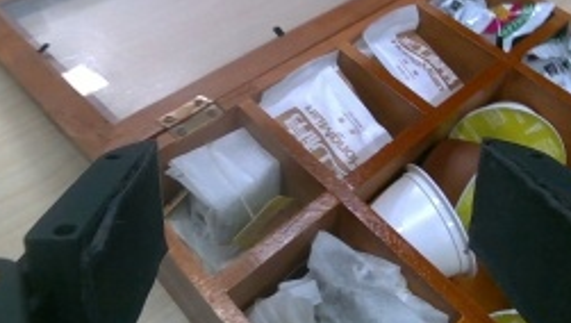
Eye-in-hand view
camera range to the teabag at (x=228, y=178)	20cm
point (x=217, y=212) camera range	19cm
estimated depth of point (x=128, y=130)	20cm
